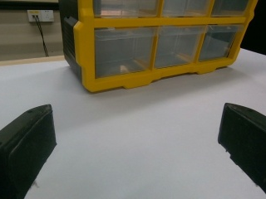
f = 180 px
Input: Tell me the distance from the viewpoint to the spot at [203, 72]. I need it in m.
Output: Around 0.427 meters.
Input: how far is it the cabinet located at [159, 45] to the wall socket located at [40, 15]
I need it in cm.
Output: I'd say 132.9 centimeters.
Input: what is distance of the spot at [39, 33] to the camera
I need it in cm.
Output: Somewhere near 137.8 centimeters.
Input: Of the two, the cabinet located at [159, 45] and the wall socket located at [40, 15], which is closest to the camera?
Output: The cabinet is the nearer one.
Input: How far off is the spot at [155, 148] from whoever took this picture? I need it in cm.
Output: About 21.7 centimeters.
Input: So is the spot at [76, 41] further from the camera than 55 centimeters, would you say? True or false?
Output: false
